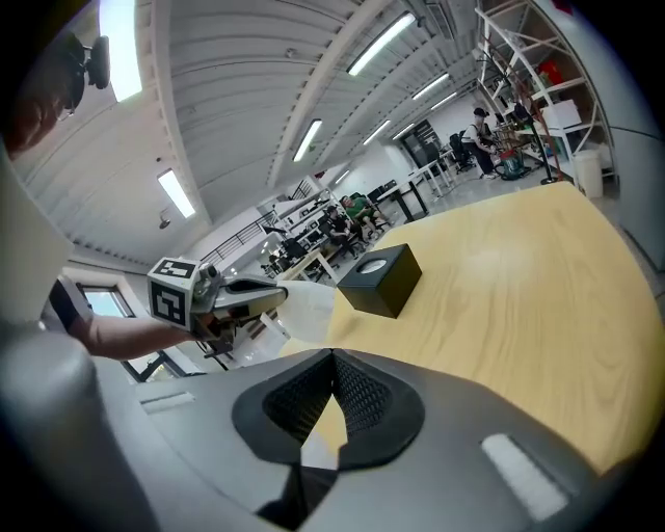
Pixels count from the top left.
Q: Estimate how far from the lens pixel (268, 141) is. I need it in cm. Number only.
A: 236.8
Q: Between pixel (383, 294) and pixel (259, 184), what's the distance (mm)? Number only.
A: 4518
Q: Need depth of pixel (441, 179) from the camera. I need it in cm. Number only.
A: 384.0
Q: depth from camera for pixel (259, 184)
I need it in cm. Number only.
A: 358.1
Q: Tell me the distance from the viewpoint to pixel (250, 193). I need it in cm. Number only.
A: 374.0
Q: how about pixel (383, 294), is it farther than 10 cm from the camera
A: yes
